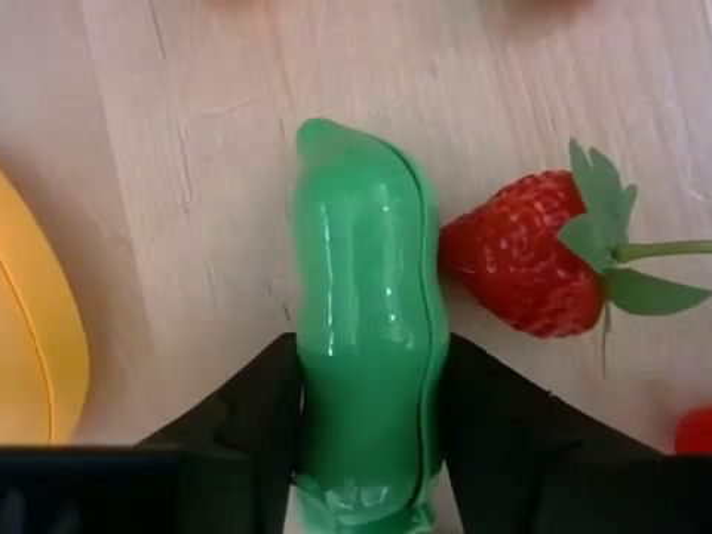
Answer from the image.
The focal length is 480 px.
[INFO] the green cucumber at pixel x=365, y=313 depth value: 8cm.
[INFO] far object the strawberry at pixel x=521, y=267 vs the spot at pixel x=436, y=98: The spot at pixel x=436, y=98.
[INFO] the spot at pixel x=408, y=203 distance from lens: 9cm.
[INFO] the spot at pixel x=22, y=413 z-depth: 9cm.
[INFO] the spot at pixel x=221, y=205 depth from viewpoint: 10cm.
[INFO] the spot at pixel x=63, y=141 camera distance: 11cm.
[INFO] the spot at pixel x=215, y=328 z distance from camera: 10cm.
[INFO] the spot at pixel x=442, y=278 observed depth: 10cm.
